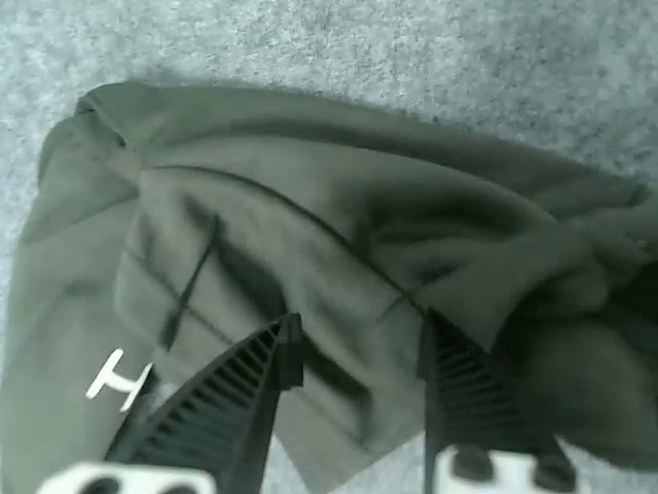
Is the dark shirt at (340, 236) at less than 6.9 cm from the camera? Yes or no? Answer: No.
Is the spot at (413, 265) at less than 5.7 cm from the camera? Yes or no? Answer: No.
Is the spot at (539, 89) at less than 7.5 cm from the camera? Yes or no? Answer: No.
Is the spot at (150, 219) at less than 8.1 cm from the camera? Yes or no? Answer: No.
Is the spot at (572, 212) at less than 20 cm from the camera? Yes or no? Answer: Yes.
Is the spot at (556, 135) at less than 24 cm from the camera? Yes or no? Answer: Yes.
